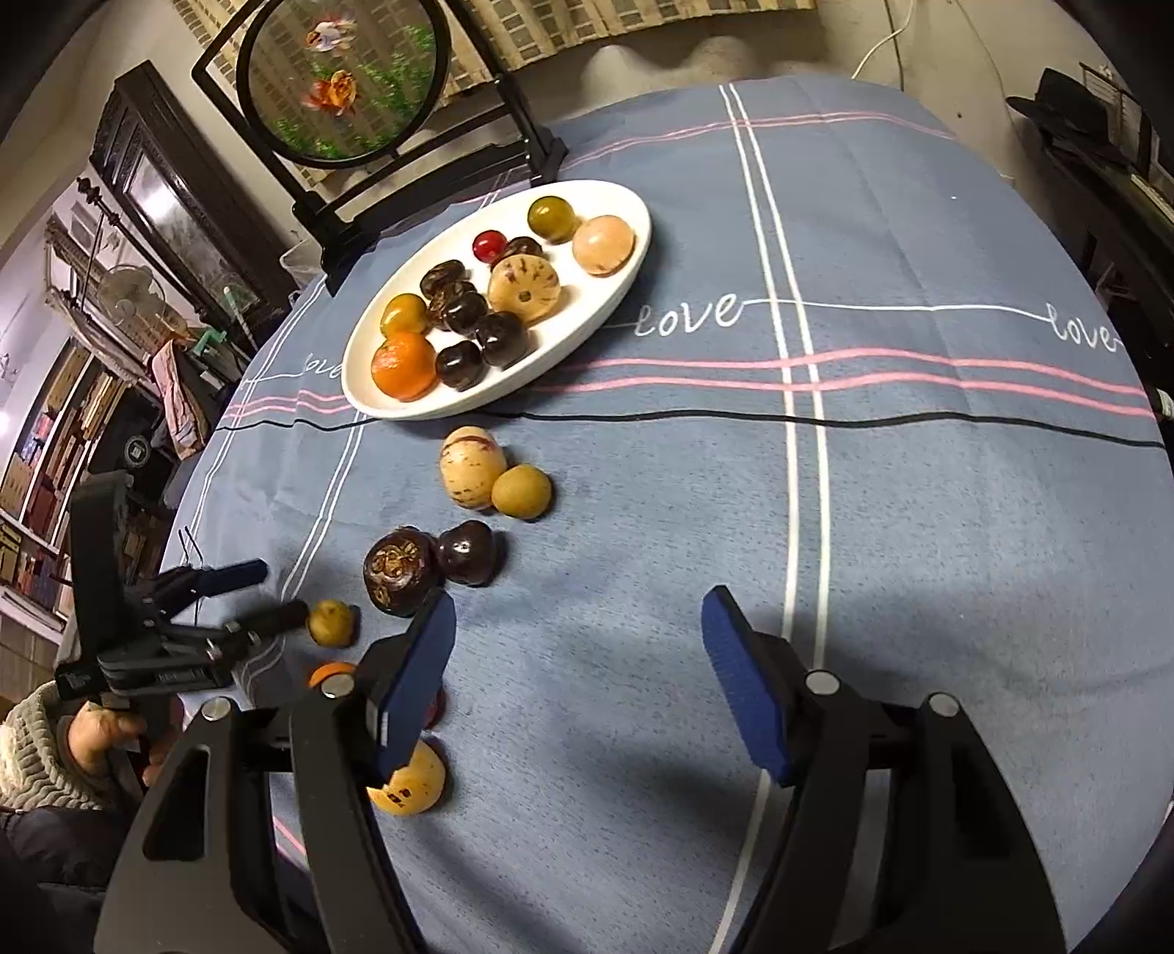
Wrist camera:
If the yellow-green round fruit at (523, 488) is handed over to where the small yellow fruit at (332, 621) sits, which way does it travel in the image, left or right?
left
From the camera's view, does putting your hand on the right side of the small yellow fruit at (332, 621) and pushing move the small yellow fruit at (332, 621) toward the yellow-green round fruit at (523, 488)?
no
